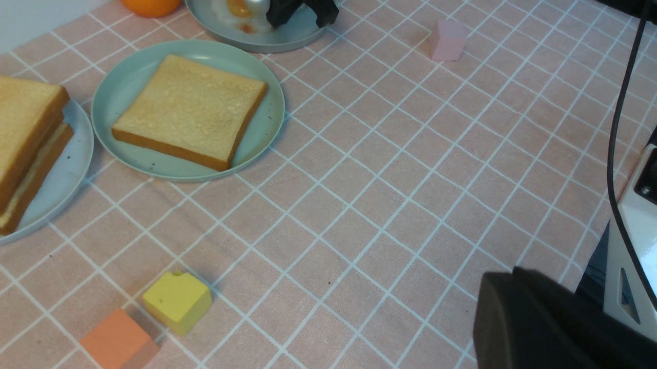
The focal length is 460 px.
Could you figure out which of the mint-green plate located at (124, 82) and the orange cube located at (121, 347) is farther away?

the mint-green plate

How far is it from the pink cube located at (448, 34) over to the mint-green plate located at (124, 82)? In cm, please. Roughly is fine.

37cm

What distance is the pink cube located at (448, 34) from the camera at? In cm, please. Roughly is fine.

56cm

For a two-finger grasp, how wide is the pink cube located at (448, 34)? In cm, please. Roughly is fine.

5cm

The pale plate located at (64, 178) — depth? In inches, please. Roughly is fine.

17in

